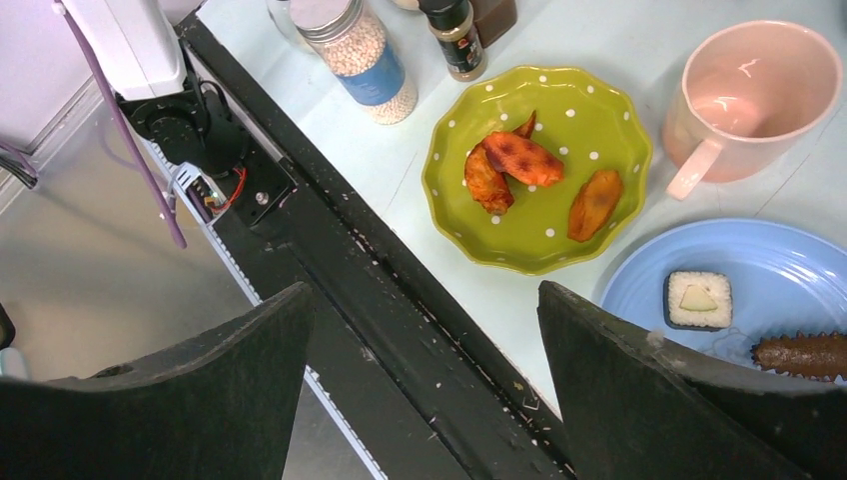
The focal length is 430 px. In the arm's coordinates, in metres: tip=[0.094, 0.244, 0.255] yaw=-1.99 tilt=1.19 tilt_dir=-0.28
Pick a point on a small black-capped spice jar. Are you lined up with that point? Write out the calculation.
Small black-capped spice jar: at (459, 27)
Going straight down, the gripper lands at: (521, 336)
Error right in the picture ≈ -0.025 m
Error up in the picture ≈ 0.255 m
Picture right, in the arm's axes = (cos(yaw), sin(yaw)) = (cos(-1.99), sin(-1.99)) = (-0.407, -0.913)
Picture up, in the arm's axes = (-sin(yaw), cos(yaw)) = (0.913, -0.407)
Move = error right × picture right + error up × picture up = -0.025 × (-0.407, -0.913) + 0.255 × (0.913, -0.407) = (0.243, -0.081) m
New position = tip + move = (0.094, 0.244) + (0.243, -0.081) = (0.337, 0.163) m
Distance to move = √(0.243² + (-0.081)²) = 0.256 m
Lined up (within 0.02 m)? 0.256 ≥ 0.02, so no
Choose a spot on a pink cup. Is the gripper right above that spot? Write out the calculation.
Pink cup: at (760, 89)
Going straight down, the gripper lands at: (521, 336)
Error right in the picture ≈ 0.196 m
Error up in the picture ≈ 0.177 m
Picture right, in the arm's axes = (cos(yaw), sin(yaw)) = (cos(-1.99), sin(-1.99)) = (-0.407, -0.913)
Picture up, in the arm's axes = (-sin(yaw), cos(yaw)) = (0.913, -0.407)
Move = error right × picture right + error up × picture up = 0.196 × (-0.407, -0.913) + 0.177 × (0.913, -0.407) = (0.082, -0.251) m
New position = tip + move = (0.094, 0.244) + (0.082, -0.251) = (0.176, -0.007) m
Distance to move = √(0.082² + (-0.251)²) = 0.264 m
Lined up (within 0.02 m)? 0.264 ≥ 0.02, so no
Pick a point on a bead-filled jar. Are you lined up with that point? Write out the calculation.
Bead-filled jar: at (340, 25)
Going straight down, the gripper lands at: (521, 336)
Error right in the picture ≈ -0.101 m
Error up in the picture ≈ 0.222 m
Picture right, in the arm's axes = (cos(yaw), sin(yaw)) = (cos(-1.99), sin(-1.99)) = (-0.407, -0.913)
Picture up, in the arm's axes = (-sin(yaw), cos(yaw)) = (0.913, -0.407)
Move = error right × picture right + error up × picture up = -0.101 × (-0.407, -0.913) + 0.222 × (0.913, -0.407) = (0.244, 0.002) m
New position = tip + move = (0.094, 0.244) + (0.244, 0.002) = (0.338, 0.246) m
Distance to move = √(0.244² + 0.002²) = 0.244 m
Lined up (within 0.02 m)? 0.244 ≥ 0.02, so no
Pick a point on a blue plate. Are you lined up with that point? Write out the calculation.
Blue plate: at (783, 267)
Going straight down, the gripper lands at: (521, 336)
Error right in the picture ≈ 0.194 m
Error up in the picture ≈ 0.044 m
Picture right, in the arm's axes = (cos(yaw), sin(yaw)) = (cos(-1.99), sin(-1.99)) = (-0.407, -0.913)
Picture up, in the arm's axes = (-sin(yaw), cos(yaw)) = (0.913, -0.407)
Move = error right × picture right + error up × picture up = 0.194 × (-0.407, -0.913) + 0.044 × (0.913, -0.407) = (-0.039, -0.195) m
New position = tip + move = (0.094, 0.244) + (-0.039, -0.195) = (0.055, 0.049) m
Distance to move = √((-0.039)² + (-0.195)²) = 0.199 m
Lined up (within 0.02 m)? 0.199 ≥ 0.02, so no
